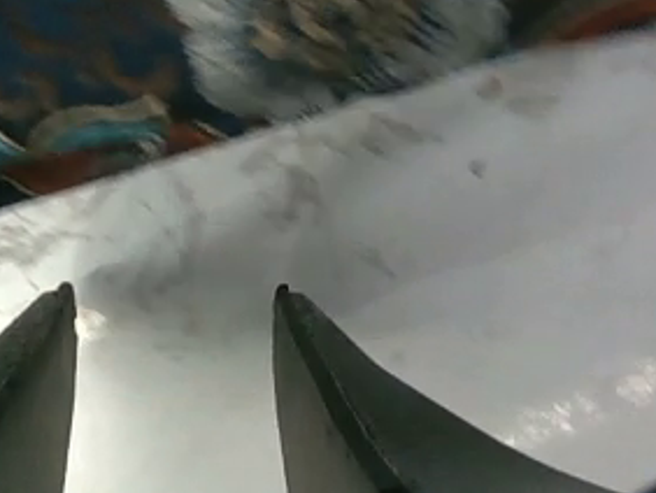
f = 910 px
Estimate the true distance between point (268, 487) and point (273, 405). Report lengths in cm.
1.7 centimeters
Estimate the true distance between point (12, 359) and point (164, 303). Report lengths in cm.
4.7 centimeters
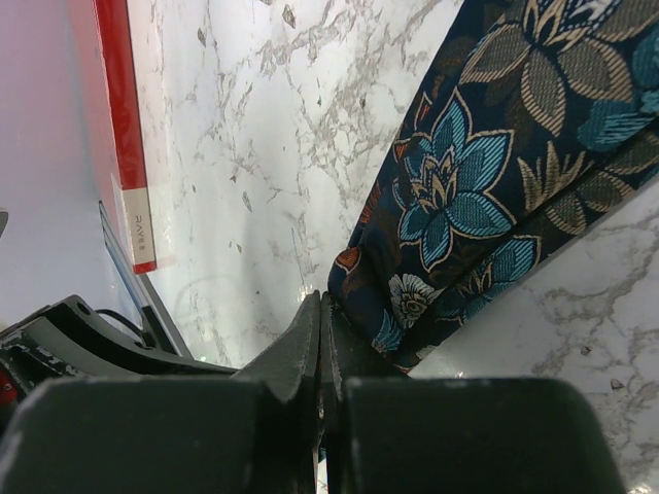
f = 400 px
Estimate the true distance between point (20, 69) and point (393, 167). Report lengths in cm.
53.3 centimeters
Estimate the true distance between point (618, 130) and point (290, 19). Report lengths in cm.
11.5 centimeters
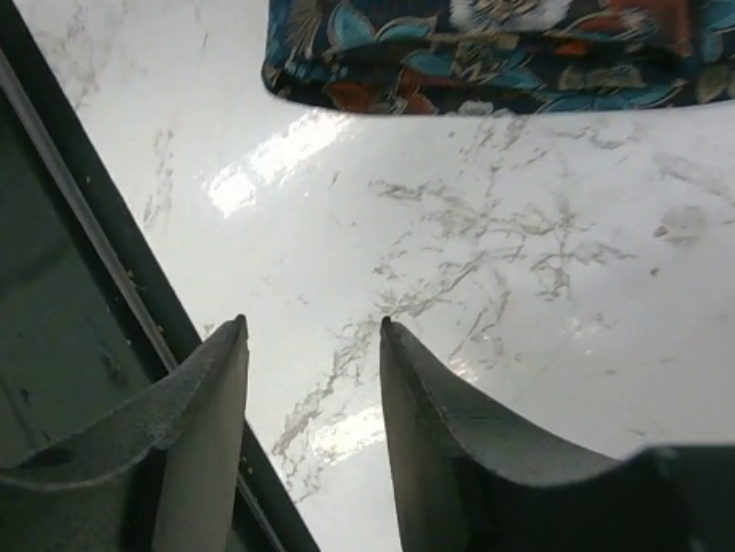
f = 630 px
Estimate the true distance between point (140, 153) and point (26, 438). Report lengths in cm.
14.0 centimeters
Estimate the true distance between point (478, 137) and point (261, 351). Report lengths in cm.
11.2 centimeters
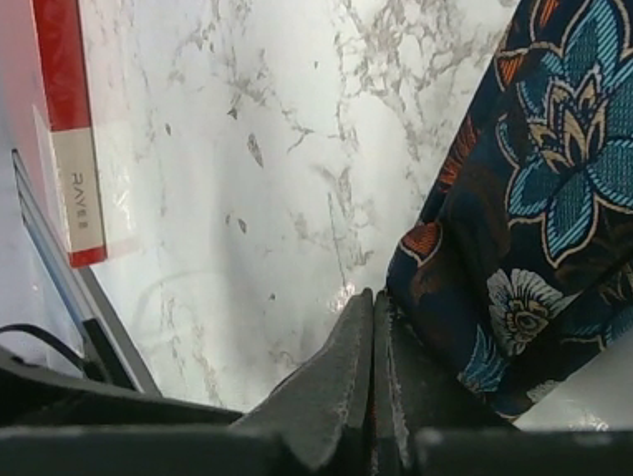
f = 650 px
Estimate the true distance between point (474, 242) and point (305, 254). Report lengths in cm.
8.6 centimeters
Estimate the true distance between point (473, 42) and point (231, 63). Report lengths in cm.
10.5 centimeters
